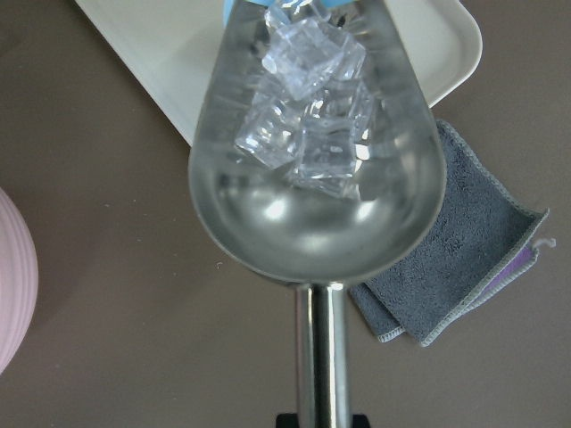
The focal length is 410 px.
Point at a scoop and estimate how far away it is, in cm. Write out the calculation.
Pixel: (316, 242)
Endpoints: (198, 214), (436, 214)
Size in the image = 436 - 198 = 238 px
Actual size ≈ 8.7 cm
Distance = focal length * actual size / size in the image = 410 * 8.7 / 238 = 15.0 cm
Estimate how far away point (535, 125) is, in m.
0.308
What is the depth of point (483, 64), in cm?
31.1
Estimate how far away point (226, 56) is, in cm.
17.7
